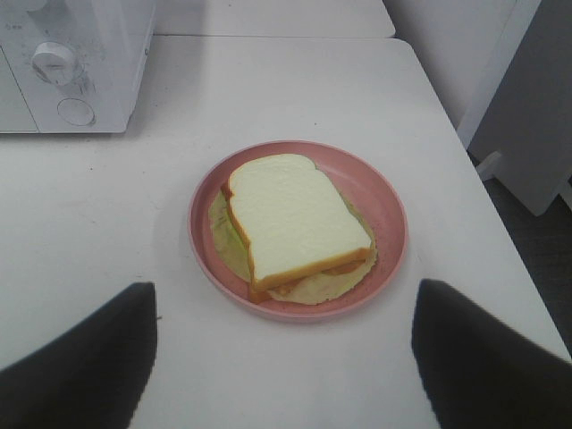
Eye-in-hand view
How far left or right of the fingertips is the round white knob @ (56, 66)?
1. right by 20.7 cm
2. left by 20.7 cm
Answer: 2. left by 20.7 cm
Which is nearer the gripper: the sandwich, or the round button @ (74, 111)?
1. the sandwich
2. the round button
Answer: 1. the sandwich
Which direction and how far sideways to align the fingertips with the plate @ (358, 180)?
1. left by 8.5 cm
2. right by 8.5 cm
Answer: 2. right by 8.5 cm
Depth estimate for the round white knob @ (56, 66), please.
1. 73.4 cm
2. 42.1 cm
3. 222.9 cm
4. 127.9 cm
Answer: 2. 42.1 cm
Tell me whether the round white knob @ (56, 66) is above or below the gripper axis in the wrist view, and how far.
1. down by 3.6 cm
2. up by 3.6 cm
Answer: 2. up by 3.6 cm
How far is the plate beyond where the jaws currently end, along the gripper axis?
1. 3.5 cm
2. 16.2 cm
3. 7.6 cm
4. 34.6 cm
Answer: 4. 34.6 cm
